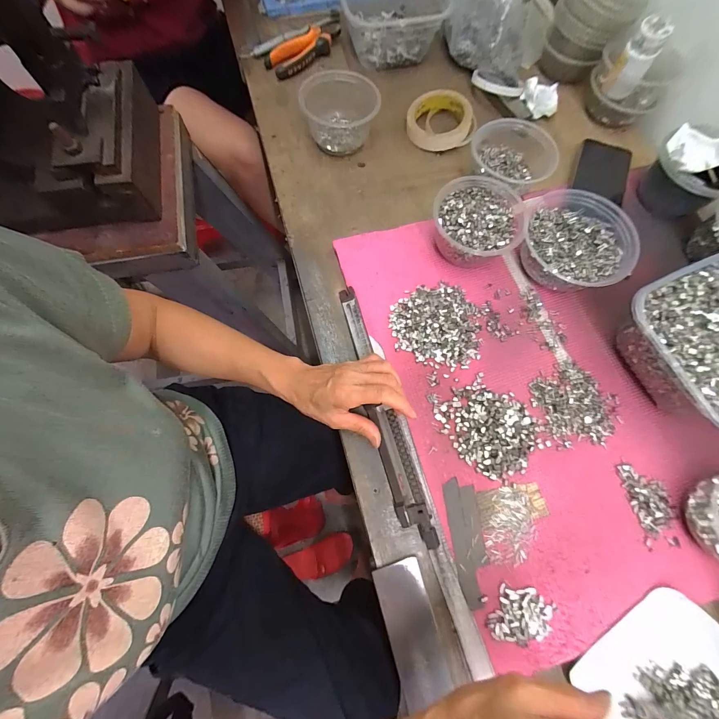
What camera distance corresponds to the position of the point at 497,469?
366mm

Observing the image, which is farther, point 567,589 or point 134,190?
point 134,190

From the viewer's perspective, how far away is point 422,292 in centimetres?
43.1

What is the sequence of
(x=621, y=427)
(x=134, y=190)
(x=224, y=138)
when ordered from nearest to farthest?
(x=621, y=427) < (x=134, y=190) < (x=224, y=138)

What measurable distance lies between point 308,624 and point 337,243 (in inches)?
20.95

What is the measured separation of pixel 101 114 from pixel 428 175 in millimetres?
472

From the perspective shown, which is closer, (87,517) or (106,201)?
(87,517)

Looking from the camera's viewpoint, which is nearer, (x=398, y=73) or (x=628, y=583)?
(x=628, y=583)

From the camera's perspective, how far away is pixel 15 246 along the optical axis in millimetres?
233

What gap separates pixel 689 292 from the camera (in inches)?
14.82

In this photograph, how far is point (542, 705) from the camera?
224mm

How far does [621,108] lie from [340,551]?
1.142m

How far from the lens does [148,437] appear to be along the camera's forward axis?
279mm

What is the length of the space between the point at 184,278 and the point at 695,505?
77.3 cm

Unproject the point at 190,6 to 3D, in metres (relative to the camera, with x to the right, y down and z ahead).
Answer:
(-0.340, -0.711, 0.661)

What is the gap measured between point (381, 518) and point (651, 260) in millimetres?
519

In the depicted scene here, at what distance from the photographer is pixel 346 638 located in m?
0.463

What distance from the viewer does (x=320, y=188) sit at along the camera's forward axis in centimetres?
49.1

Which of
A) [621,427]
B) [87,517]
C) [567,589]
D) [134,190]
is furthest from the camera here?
[134,190]

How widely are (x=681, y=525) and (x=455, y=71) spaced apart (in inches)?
29.47

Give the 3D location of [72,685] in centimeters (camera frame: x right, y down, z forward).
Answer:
(-17.8, 20.2, 20.3)

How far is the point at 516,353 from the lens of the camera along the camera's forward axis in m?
0.412

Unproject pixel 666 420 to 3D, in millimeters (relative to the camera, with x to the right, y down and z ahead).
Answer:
(364, 73, 389)
